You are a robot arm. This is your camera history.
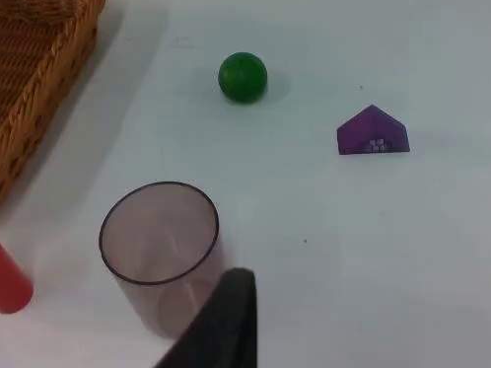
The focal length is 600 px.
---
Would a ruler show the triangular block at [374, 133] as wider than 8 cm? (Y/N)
N
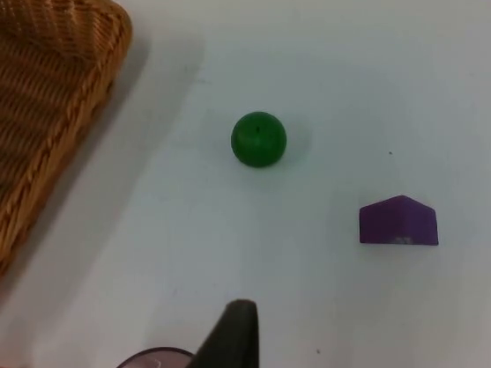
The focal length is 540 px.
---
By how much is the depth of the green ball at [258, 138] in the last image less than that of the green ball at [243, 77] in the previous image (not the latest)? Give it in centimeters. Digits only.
11
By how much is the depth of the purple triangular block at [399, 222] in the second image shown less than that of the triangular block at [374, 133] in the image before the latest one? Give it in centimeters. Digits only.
9
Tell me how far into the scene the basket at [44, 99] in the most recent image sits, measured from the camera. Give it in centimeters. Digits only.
46
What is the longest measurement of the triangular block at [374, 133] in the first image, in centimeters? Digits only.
6
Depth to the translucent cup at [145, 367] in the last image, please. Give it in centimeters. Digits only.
30
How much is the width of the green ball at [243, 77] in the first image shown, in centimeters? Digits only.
4
